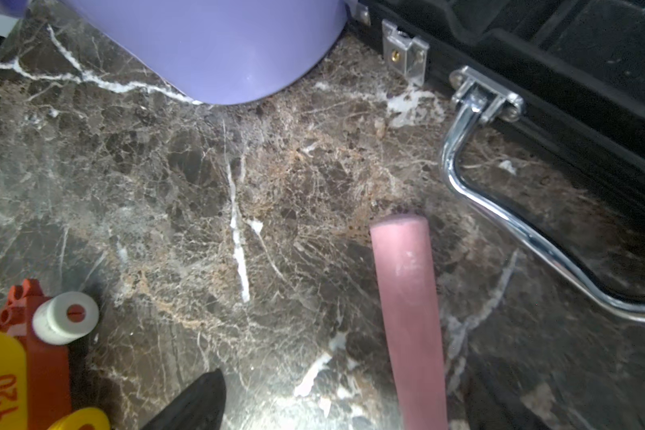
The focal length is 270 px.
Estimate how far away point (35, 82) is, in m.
0.243
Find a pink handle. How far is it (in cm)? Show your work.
Position in the image: (400, 234)
Edge pixels: (388, 343), (441, 336)
Apparent size = √((441 − 388)² + (343 − 336)²) = 53 px
True size ≈ 2.2 cm
Depth = focal length × true size / apparent size = 270 × 2.2 / 53 = 11.2 cm
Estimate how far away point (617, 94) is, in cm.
9.6
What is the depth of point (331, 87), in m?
0.173
